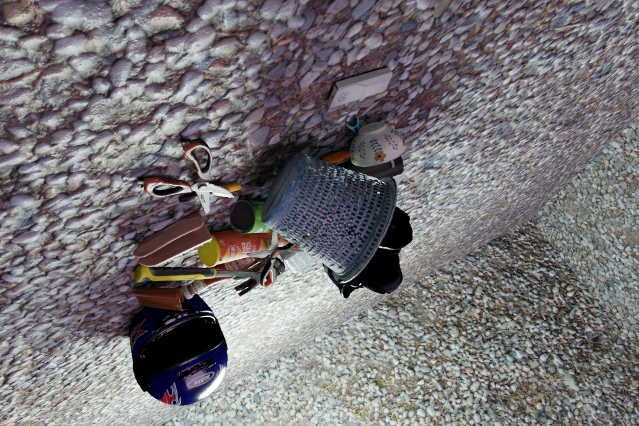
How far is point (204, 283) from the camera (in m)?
1.26
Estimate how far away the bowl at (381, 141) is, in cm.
109.0
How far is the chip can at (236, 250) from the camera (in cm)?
120.0
